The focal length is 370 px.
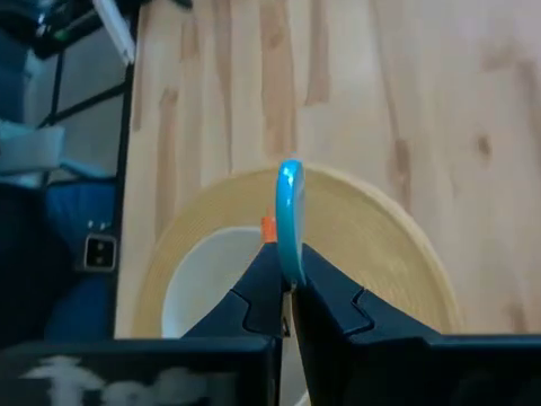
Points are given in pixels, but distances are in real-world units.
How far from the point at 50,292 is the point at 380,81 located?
0.771 m

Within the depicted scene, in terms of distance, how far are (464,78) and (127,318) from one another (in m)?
0.464

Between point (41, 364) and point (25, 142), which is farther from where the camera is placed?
point (25, 142)

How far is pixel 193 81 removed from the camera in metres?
0.508

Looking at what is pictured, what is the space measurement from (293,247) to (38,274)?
0.854 meters

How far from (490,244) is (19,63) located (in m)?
3.228

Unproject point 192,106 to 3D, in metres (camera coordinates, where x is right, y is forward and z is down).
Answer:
(-0.107, 0.497, -0.132)

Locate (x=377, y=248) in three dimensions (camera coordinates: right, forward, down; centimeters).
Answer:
(9.7, 33.9, 4.2)

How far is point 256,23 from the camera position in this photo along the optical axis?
47.6cm

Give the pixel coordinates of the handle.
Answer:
(290, 220)

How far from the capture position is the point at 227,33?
1.635 ft

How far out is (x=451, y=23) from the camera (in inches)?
14.01

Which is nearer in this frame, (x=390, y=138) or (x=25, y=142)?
(x=390, y=138)

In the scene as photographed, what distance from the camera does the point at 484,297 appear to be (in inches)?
11.60

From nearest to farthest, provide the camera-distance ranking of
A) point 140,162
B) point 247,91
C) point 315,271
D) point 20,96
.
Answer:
point 315,271 < point 247,91 < point 140,162 < point 20,96

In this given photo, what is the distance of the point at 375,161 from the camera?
36.1 centimetres

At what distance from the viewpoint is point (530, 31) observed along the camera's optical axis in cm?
32.1

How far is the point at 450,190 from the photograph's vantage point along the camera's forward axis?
32.4 centimetres
